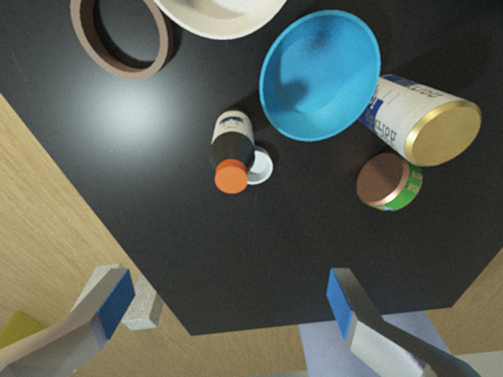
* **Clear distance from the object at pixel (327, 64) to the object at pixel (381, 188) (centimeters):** 9.4
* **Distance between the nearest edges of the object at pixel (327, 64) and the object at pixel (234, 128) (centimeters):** 2.4
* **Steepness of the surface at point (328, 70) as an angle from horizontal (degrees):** 0
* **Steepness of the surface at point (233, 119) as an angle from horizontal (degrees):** 90
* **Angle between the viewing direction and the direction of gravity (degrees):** 37
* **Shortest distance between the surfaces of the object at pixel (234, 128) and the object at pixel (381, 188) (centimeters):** 19.4
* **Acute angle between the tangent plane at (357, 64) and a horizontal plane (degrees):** 59
